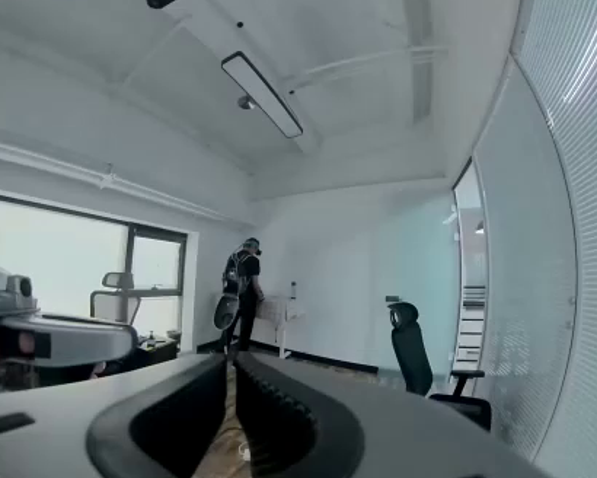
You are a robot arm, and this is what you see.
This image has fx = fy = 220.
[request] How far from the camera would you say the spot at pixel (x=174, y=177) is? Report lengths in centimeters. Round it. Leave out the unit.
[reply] 245
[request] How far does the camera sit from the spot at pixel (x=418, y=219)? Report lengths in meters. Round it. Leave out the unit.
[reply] 2.83
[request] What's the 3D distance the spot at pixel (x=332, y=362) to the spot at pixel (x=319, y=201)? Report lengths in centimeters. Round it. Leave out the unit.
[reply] 237
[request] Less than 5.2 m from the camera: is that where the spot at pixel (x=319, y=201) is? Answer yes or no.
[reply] Yes
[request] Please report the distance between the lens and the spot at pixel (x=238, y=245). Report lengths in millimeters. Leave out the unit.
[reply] 3831
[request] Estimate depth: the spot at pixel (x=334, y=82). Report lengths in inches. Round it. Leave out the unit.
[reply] 97
